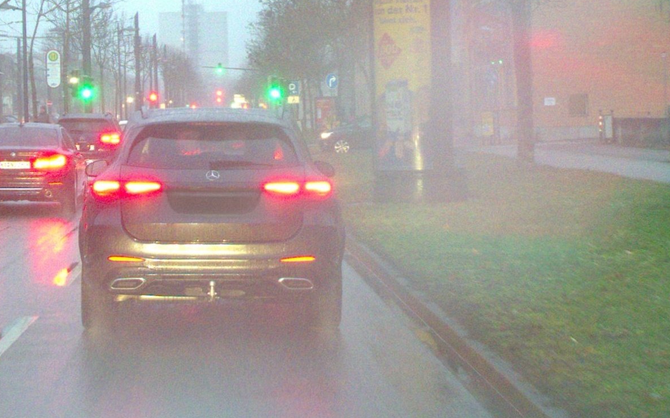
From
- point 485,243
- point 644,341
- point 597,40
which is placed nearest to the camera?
point 644,341

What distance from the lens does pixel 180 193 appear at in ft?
42.3

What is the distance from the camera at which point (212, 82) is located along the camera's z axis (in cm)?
1292

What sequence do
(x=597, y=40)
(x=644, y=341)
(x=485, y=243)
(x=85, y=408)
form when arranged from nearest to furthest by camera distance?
(x=644, y=341), (x=85, y=408), (x=485, y=243), (x=597, y=40)

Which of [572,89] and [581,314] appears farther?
[572,89]

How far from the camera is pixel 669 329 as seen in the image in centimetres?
1259

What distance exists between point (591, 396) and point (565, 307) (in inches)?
173

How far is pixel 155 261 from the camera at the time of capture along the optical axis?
507 inches

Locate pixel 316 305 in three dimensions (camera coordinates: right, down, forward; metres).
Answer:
(-0.12, 0.64, 12.91)

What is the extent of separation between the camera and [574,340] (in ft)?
39.9

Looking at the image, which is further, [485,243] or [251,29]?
[485,243]

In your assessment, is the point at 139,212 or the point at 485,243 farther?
the point at 485,243

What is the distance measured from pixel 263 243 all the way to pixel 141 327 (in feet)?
3.20

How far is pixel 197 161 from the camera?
12934 mm

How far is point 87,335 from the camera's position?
12759 millimetres

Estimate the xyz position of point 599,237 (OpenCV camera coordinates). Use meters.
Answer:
(2.80, 0.30, 20.61)

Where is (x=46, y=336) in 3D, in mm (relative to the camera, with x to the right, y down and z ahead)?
(-1892, 827, 12759)

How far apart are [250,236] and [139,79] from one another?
4.16 ft

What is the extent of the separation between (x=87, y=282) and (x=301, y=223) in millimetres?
1476

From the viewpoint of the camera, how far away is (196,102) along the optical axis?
1284 centimetres

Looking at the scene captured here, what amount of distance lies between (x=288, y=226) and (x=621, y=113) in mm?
52349

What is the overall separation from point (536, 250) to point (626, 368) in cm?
909

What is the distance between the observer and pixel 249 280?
12906mm
